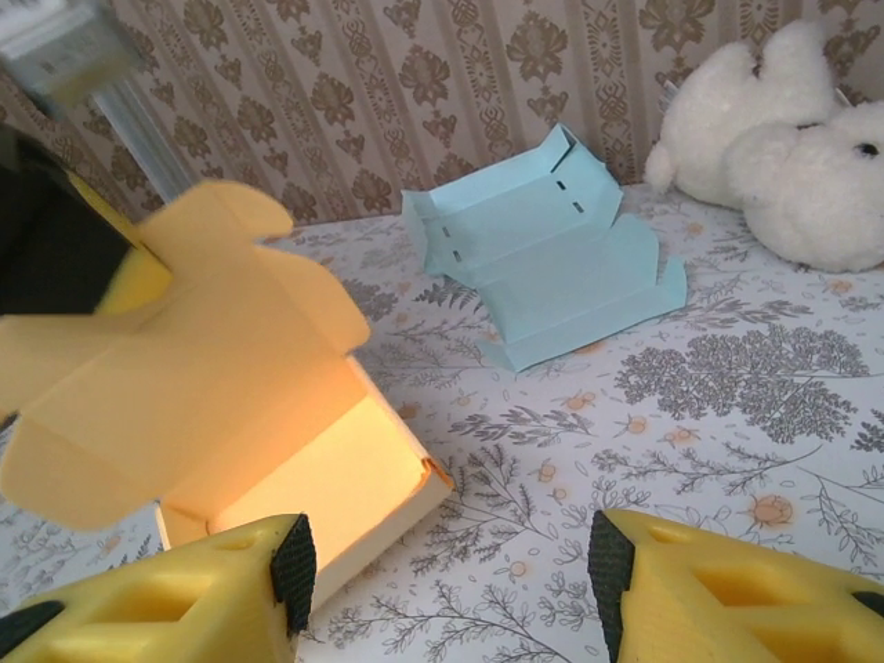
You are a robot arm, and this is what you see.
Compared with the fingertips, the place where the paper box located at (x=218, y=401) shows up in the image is higher.
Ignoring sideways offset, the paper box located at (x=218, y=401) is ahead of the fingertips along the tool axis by 0.201 metres.
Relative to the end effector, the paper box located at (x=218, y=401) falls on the left.
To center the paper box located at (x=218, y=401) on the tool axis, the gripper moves 0.134 metres to the left and 0.100 metres down.
